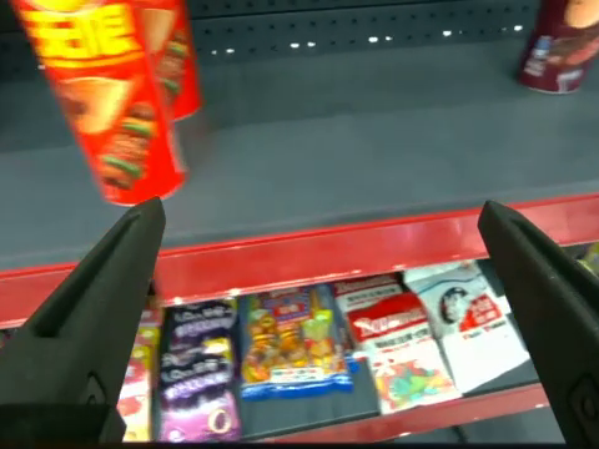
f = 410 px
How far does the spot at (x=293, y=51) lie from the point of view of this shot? 50.6 cm.
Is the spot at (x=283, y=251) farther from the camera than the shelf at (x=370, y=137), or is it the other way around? The shelf at (x=370, y=137).
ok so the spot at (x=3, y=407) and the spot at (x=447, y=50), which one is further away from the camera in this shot The spot at (x=447, y=50).
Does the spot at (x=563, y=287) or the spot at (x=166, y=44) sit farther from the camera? The spot at (x=166, y=44).
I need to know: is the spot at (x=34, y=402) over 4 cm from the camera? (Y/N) Y.
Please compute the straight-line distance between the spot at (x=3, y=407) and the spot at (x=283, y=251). 22.6 cm.
